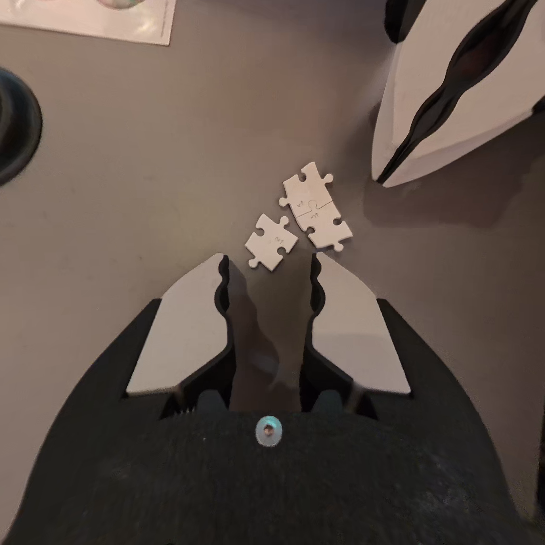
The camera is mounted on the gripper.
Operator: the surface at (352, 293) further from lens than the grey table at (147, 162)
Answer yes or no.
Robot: no
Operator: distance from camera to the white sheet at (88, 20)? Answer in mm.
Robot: about 159 millimeters
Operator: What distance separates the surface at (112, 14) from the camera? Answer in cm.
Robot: about 16.1 centimeters
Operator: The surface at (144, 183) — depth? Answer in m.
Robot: about 0.151 meters
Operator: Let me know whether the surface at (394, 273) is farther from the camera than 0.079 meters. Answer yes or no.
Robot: yes
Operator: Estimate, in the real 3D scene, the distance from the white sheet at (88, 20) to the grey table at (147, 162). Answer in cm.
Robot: about 11.1 centimeters
